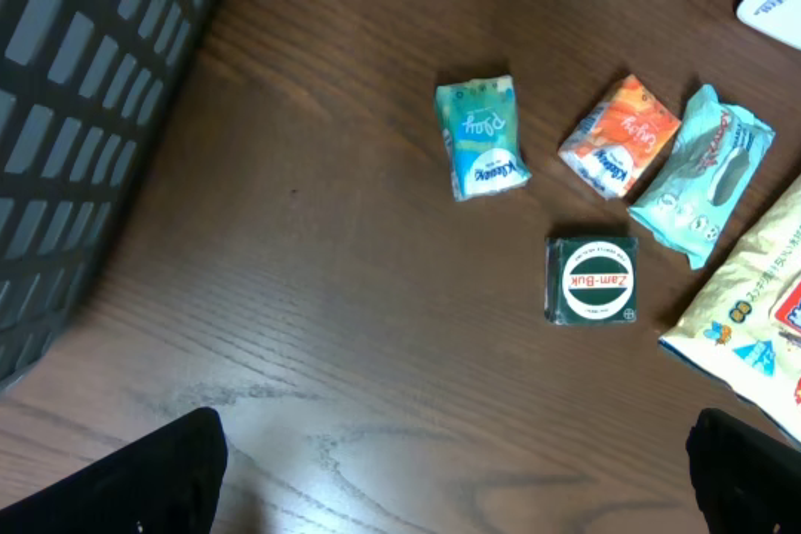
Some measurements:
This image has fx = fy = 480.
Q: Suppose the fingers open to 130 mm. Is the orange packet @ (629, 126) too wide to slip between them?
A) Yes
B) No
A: B) No
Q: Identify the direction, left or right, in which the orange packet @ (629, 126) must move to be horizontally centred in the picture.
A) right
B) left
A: B) left
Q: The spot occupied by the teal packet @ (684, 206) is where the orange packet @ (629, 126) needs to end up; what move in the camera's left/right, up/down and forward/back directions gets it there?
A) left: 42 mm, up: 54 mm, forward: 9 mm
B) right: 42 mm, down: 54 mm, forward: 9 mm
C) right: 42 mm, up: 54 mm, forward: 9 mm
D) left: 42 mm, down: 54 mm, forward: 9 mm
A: B) right: 42 mm, down: 54 mm, forward: 9 mm
